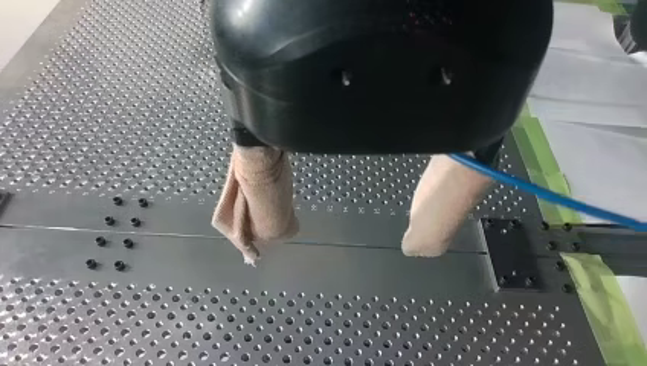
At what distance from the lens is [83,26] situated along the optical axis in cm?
81.5

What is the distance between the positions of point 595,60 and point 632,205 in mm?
384

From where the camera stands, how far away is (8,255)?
511 millimetres

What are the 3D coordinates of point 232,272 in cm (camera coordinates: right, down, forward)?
(-10.7, 8.4, 51.8)

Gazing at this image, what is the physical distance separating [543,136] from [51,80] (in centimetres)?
76.9

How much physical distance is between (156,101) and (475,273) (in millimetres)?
518

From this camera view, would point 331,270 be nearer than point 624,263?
Yes

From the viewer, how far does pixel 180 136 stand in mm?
660

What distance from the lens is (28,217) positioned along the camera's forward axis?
1.798ft

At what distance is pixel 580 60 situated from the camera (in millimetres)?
883

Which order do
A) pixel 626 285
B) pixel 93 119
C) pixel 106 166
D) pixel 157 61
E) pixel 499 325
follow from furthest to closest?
pixel 157 61, pixel 93 119, pixel 106 166, pixel 626 285, pixel 499 325

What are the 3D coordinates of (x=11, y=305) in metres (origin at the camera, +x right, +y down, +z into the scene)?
(-0.324, 0.111, 0.473)

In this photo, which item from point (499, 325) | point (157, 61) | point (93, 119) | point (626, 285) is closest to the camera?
point (499, 325)

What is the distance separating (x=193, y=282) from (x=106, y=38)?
1.709ft

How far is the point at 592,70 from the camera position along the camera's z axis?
0.861 meters

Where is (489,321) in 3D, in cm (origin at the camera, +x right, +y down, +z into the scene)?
(17.3, 13.3, 50.1)

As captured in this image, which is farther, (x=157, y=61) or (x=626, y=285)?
(x=157, y=61)

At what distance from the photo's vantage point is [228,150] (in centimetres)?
64.8

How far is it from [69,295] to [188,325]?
13.2 cm

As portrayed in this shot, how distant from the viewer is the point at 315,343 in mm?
467

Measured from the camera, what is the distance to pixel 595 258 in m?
0.565

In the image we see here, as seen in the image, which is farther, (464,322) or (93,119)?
(93,119)

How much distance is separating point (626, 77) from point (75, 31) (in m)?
0.992
